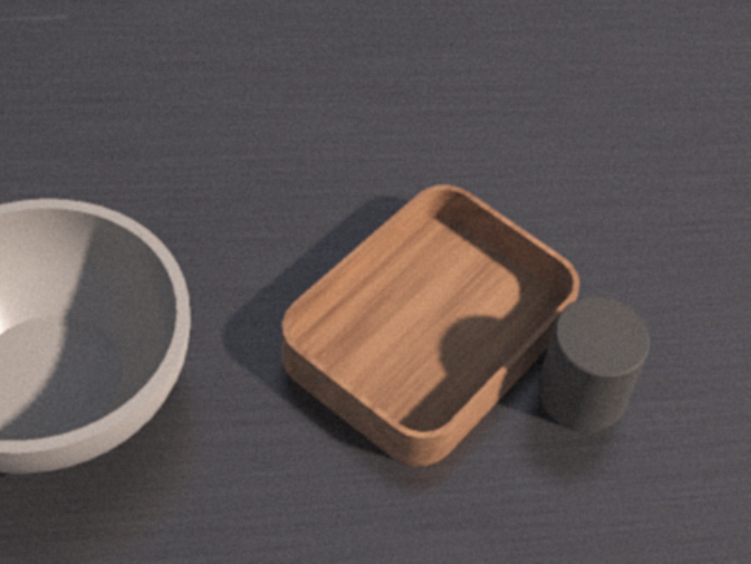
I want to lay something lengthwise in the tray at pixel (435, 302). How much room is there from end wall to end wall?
About 0.088 meters.
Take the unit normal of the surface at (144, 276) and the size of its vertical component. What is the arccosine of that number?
About 70°.
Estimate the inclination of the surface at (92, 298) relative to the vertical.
About 50°.
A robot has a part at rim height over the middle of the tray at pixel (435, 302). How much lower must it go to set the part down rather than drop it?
About 0.016 meters.
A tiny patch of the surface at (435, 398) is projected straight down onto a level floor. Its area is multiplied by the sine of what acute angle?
About 90°.
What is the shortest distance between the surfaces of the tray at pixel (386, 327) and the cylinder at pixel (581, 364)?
About 0.004 meters.
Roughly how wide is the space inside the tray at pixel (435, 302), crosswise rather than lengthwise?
About 0.065 meters.
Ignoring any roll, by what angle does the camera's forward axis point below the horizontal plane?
About 54°.
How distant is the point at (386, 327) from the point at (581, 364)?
About 0.076 meters.
